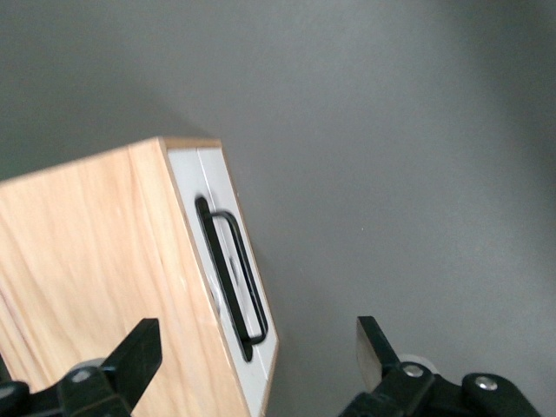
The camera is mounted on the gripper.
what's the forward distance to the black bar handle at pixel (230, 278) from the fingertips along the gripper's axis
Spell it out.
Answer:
twenty-three centimetres
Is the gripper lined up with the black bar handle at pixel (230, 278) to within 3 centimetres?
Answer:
no
